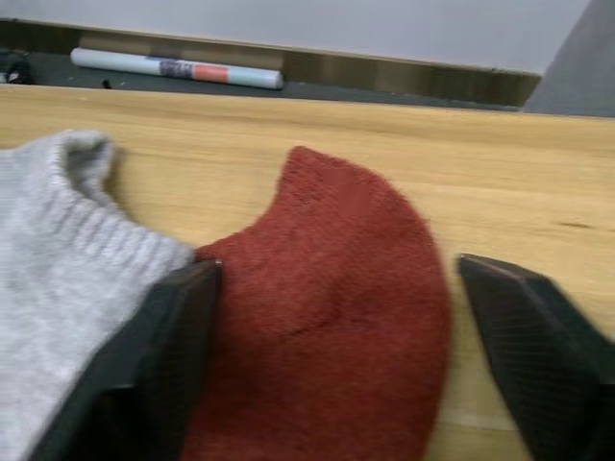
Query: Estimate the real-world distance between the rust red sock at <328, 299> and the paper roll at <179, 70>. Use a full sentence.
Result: The vector from the rust red sock at <328, 299> to the paper roll at <179, 70> has a length of 996 mm.
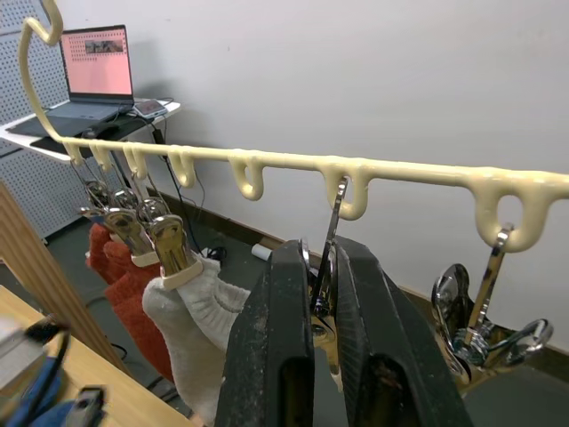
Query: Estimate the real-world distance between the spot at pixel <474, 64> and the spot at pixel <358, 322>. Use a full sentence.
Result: The vector from the spot at pixel <474, 64> to the spot at pixel <358, 322> has a length of 738 mm.
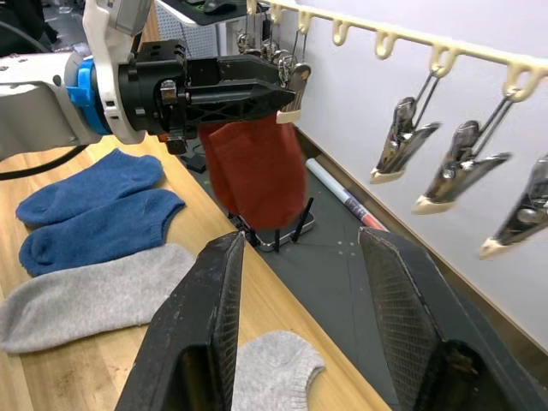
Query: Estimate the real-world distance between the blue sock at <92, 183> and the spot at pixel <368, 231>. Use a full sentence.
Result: The vector from the blue sock at <92, 183> to the spot at pixel <368, 231> has a length of 447 mm.
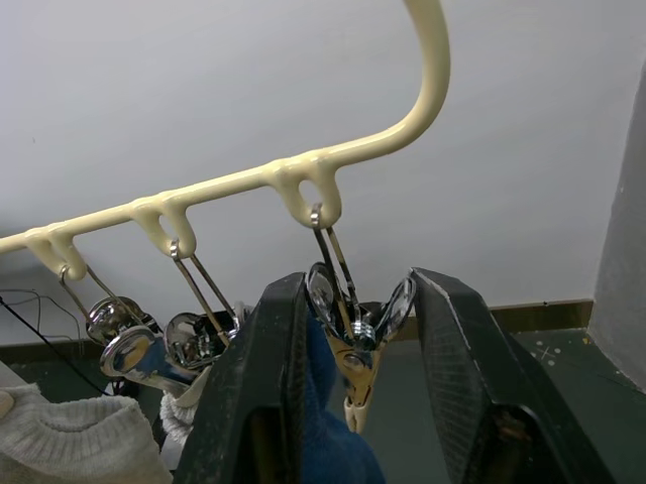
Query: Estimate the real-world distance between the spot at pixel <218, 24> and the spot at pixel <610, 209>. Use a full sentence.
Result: The vector from the spot at pixel <218, 24> to the spot at pixel <610, 209> has a length of 856 mm.
